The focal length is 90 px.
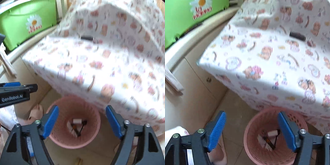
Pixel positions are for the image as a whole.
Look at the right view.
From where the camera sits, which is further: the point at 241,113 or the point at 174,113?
the point at 241,113

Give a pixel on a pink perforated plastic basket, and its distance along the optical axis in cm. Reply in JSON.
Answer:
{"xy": [261, 158], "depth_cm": 27.6}

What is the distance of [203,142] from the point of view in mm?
59

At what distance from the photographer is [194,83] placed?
307 mm

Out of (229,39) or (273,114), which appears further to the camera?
(273,114)

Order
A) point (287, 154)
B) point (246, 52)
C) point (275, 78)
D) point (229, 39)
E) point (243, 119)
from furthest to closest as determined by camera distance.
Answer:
1. point (243, 119)
2. point (287, 154)
3. point (229, 39)
4. point (246, 52)
5. point (275, 78)

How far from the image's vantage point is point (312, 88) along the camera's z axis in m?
0.14

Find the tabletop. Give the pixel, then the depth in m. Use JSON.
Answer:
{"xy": [266, 51], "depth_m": 0.189}

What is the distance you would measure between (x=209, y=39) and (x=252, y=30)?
0.17 m

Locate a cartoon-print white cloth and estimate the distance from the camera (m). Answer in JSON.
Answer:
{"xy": [282, 62], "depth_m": 0.170}

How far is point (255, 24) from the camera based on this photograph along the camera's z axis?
24.4 centimetres

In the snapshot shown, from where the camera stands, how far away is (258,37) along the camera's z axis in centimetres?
22.1

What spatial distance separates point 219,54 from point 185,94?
200mm

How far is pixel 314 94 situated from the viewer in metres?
0.13

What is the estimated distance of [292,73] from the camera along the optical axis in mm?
156

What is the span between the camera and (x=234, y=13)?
0.35 m

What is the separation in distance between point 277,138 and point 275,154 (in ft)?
0.33

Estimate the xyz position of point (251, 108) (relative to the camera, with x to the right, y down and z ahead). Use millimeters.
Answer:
(21, 155, 540)

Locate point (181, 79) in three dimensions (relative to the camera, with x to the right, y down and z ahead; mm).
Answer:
(-207, -11, 243)

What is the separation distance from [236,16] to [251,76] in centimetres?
28.5
